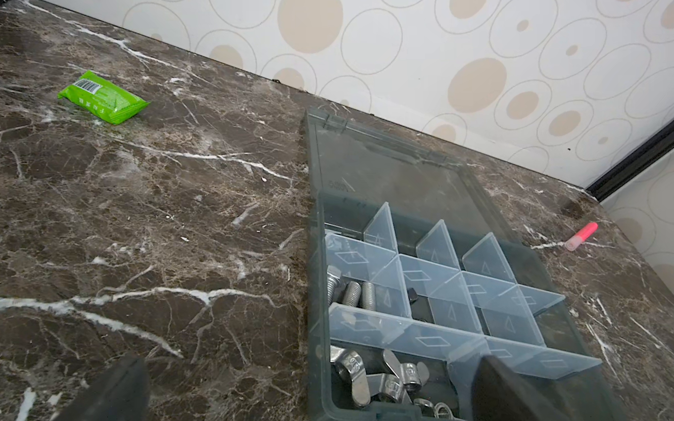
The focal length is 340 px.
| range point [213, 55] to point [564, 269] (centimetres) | 64.4 |
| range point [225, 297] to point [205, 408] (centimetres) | 7.9 |
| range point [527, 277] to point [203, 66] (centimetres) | 52.1 |
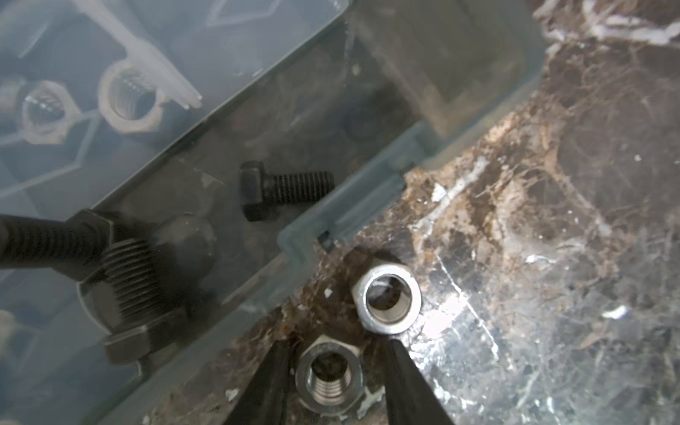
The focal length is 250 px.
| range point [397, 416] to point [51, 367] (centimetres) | 12.3 |
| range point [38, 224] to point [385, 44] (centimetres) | 12.5 |
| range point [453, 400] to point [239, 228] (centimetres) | 10.6 |
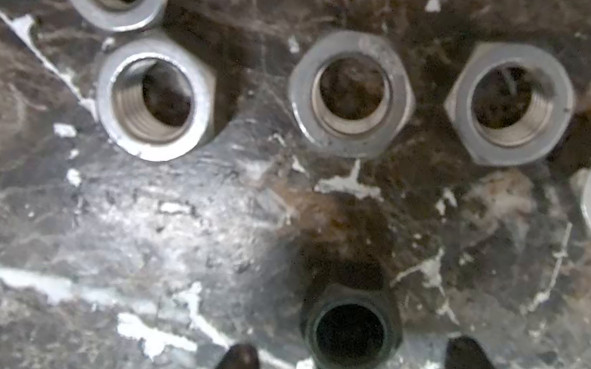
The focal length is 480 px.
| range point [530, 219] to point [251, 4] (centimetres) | 7.8 |
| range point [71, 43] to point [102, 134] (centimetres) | 2.0 |
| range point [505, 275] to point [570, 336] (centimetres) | 2.3 |
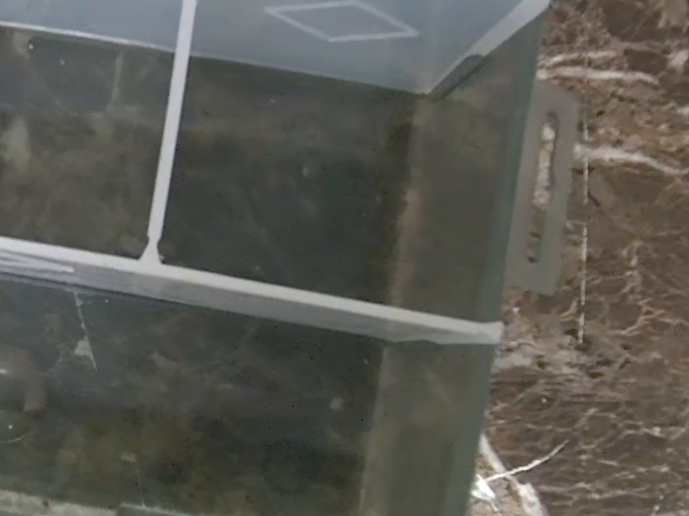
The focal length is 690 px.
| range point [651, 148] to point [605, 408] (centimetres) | 7.0 |
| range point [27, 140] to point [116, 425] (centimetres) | 8.0 |
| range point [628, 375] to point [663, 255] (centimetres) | 3.3 |
